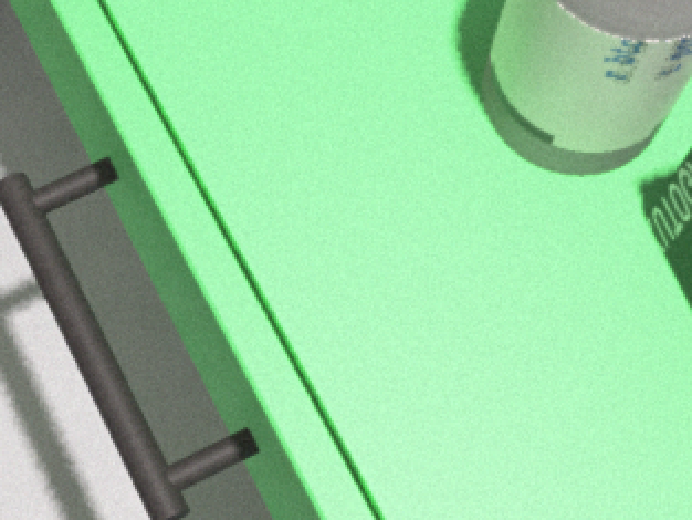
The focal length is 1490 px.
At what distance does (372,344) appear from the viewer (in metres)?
0.362

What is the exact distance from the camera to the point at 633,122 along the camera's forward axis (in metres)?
0.353

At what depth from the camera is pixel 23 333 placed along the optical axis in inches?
23.97

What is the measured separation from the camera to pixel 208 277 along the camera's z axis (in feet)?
1.230

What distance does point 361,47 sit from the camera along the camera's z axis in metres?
0.389

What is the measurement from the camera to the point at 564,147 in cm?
36.5

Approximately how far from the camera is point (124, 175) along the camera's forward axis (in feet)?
1.390
